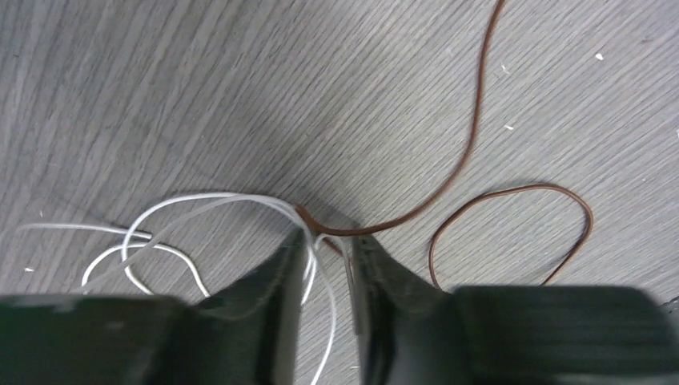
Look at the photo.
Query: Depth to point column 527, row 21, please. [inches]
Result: 4.2 in.
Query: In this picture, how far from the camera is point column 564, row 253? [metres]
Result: 0.172 m, roughly.
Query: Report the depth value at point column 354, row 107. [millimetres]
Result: 120 mm or so.
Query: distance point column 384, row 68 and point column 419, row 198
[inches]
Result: Roughly 2.2 in.
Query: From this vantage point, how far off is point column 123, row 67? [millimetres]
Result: Depth: 106 mm.
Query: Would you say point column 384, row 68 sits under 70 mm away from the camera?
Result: no
